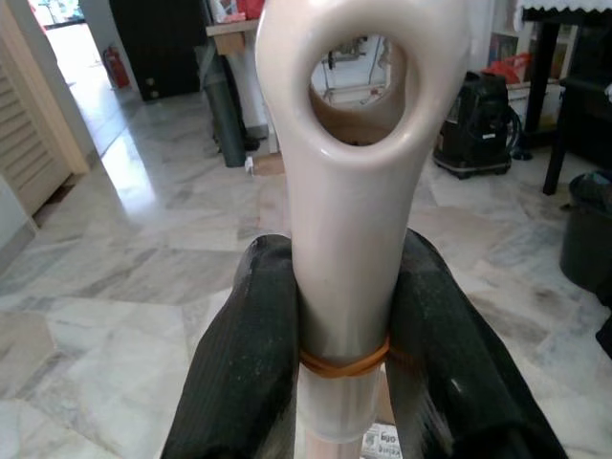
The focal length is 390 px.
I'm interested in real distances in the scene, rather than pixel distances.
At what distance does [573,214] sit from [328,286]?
122.2 centimetres

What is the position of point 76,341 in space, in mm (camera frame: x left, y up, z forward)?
(708, -345, 1195)

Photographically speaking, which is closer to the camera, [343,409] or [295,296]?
[295,296]

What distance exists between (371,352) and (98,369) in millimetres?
1232

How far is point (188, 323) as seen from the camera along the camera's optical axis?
119.4cm

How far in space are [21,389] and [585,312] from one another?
1.547m

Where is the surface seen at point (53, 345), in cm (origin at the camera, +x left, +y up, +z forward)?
(78.3, -35.8, 119.7)

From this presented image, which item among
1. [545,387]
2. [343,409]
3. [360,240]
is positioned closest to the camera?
[360,240]

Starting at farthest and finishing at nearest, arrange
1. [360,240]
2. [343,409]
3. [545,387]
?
1. [545,387]
2. [343,409]
3. [360,240]

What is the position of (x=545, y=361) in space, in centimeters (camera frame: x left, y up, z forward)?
(-57.6, -32.1, 94.1)

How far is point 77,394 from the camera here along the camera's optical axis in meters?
1.036

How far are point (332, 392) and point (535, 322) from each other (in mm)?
1140

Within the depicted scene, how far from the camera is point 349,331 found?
7.5cm

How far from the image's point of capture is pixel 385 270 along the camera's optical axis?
7.4 cm

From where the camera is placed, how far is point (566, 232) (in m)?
1.111

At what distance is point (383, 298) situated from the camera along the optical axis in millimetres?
79

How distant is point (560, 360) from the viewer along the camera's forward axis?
93.8cm

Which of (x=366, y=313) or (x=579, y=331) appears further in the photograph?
(x=579, y=331)

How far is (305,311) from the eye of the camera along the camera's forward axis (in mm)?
75

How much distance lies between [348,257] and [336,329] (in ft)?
0.052

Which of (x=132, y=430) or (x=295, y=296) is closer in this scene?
(x=295, y=296)

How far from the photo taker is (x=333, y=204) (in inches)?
2.52

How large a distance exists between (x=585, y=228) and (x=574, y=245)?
0.077m
